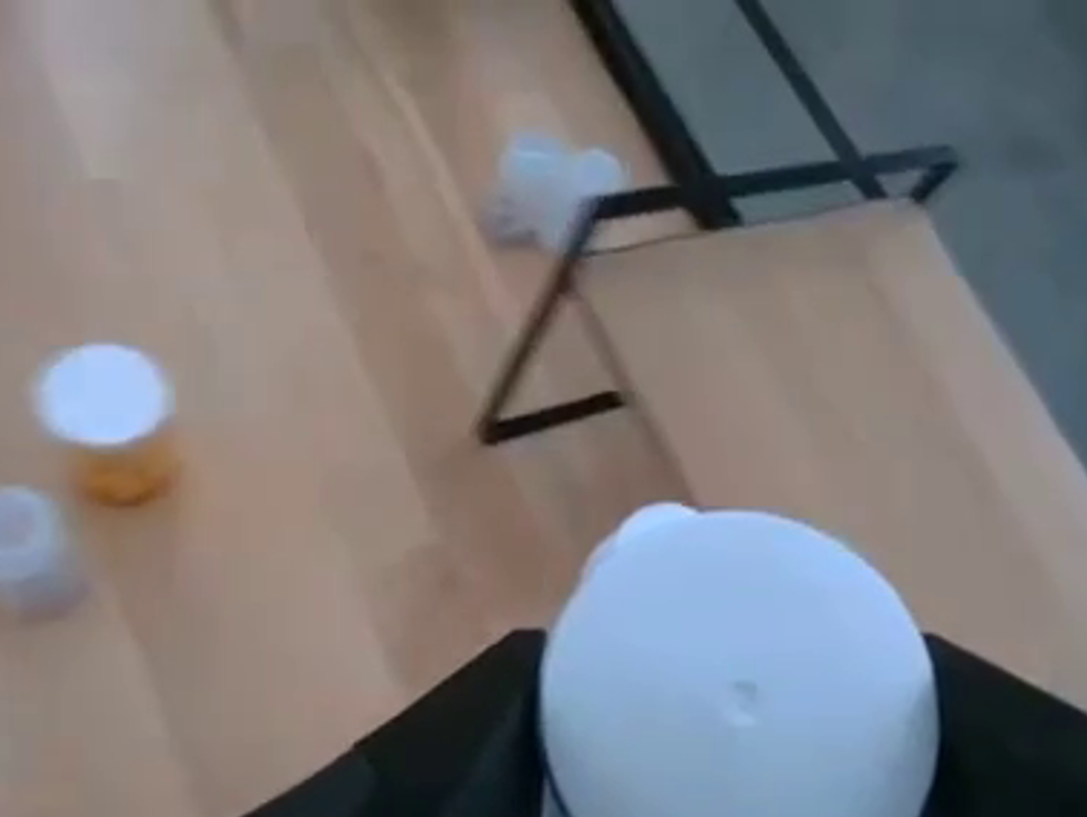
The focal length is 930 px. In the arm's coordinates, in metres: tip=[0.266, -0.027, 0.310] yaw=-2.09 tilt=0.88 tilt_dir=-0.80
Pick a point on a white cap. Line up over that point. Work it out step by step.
White cap: at (734, 671)
Where the gripper would land: (722, 668)
Offset right in the picture ≈ -0.006 m
Offset up in the picture ≈ -0.007 m
Picture right, in the arm's axes = (cos(yaw), sin(yaw)) = (cos(-2.09), sin(-2.09)) = (-0.496, -0.868)
Picture up, in the arm's axes = (-sin(yaw), cos(yaw)) = (0.868, -0.496)
Move = offset right × picture right + offset up × picture up = -0.006 × (-0.496, -0.868) + (-0.007) × (0.868, -0.496) = (-0.003, 0.009) m
Target = tip + move = (0.266, -0.027) + (-0.003, 0.009) = (0.263, -0.018) m
Length of the move = √((-0.003)² + 0.009²) = 0.009 m
Lined up to begin with (within 0.02 m)? 0.009 < 0.02, so yes
